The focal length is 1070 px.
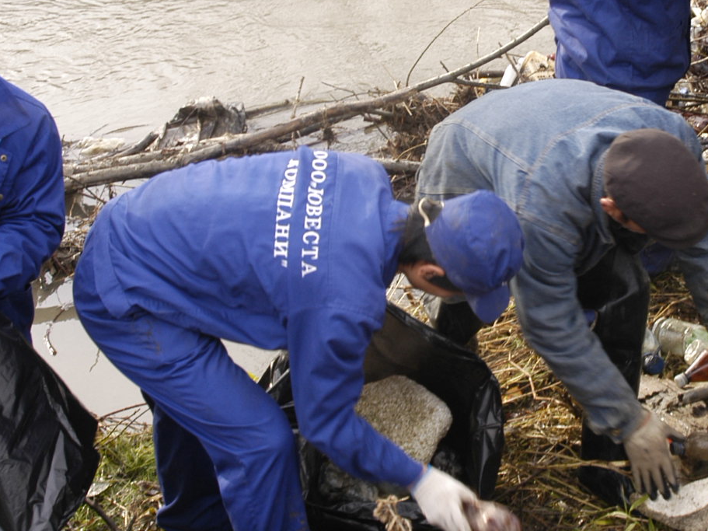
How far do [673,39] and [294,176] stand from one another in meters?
1.79

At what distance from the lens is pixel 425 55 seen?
6.64m

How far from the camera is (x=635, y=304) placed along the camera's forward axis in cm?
300

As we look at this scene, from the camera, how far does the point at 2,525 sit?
110 inches

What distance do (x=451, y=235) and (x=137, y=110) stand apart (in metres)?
4.38

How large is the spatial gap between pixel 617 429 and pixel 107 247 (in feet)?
4.60

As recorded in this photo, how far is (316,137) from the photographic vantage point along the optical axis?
19.1 feet

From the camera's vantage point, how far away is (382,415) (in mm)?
3126

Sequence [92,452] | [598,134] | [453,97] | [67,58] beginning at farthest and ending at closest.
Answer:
1. [67,58]
2. [453,97]
3. [92,452]
4. [598,134]

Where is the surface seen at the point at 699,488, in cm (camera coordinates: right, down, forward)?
(95, 62, 289)

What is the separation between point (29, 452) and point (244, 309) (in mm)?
636

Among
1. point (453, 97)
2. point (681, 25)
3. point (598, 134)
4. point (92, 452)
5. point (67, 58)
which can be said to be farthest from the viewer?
point (67, 58)

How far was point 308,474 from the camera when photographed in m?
3.14

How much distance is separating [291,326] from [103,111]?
13.9ft

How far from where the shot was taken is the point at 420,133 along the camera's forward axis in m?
5.61

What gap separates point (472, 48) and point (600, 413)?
4.16m

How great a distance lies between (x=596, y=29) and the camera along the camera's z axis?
146 inches

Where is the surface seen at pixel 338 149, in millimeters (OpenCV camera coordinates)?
(-69, -614, 5749)

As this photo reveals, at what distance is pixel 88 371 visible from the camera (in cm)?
471

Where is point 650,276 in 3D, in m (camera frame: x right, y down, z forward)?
(1.11, 0.05, 3.93)

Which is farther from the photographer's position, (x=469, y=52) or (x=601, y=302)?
(x=469, y=52)

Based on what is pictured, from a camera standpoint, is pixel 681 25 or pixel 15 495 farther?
pixel 681 25

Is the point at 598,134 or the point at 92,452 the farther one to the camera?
the point at 92,452
